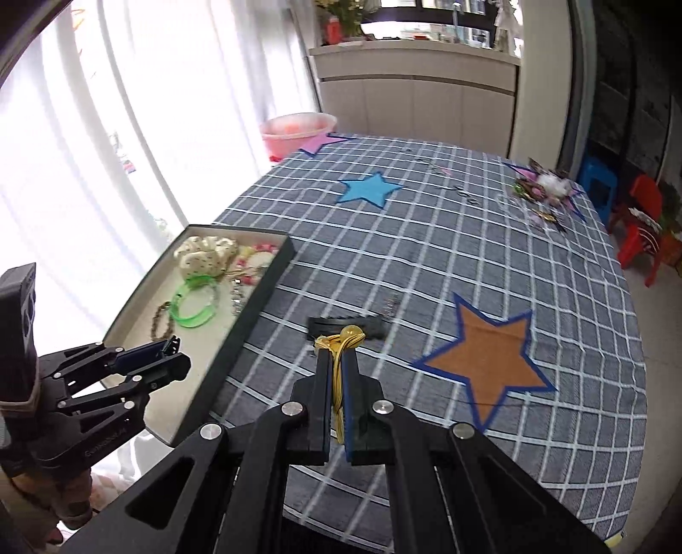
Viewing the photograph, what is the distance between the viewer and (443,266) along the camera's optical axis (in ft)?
1.004

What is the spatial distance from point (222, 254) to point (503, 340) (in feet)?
1.196

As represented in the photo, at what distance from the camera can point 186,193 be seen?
78.7 centimetres

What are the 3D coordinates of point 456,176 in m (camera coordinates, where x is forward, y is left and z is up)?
(0.440, -0.241, 0.225)

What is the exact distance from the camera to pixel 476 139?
1.147m

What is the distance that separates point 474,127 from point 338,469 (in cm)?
160.2

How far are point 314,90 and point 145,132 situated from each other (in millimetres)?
1133

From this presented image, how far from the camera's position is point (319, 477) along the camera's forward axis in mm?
184

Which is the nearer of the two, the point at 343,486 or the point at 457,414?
the point at 343,486

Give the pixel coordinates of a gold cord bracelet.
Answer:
[341,341]

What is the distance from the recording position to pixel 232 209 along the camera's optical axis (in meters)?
0.459

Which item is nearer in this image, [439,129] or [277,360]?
[277,360]

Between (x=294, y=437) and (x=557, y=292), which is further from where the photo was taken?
(x=557, y=292)

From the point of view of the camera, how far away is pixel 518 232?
0.325 meters

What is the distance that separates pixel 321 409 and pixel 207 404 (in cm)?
20.7

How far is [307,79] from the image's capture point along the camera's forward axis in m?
1.168

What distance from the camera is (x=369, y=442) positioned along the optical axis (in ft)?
0.208

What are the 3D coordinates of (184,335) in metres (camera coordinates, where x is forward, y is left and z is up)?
(0.289, 0.188, -0.055)
